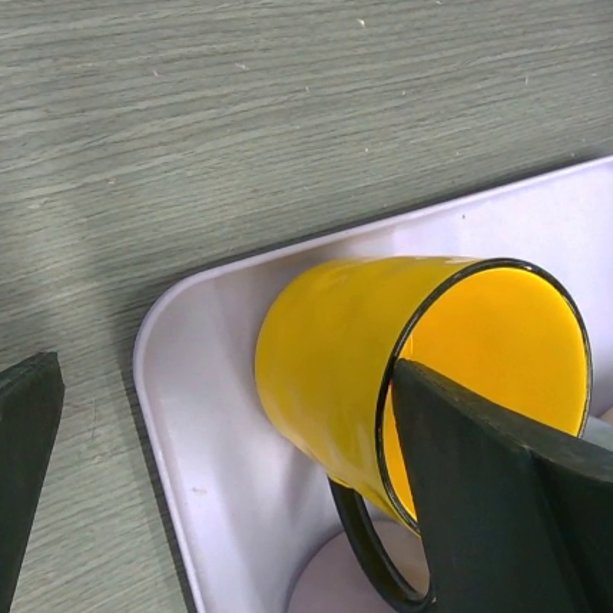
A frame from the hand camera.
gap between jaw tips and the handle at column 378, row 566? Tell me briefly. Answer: Estimated at 0.100 meters.
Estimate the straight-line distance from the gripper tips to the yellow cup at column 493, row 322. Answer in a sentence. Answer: The gap is 0.108 meters.
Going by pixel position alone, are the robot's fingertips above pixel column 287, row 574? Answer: Yes.
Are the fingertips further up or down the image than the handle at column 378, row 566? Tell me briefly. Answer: The fingertips are further up in the image.
